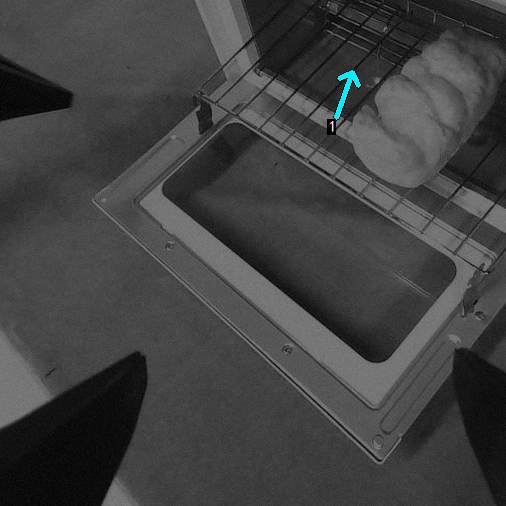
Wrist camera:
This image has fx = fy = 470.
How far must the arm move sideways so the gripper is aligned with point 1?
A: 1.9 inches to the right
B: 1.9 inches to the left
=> A
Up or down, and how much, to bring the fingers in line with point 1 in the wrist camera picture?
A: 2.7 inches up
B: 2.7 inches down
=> A
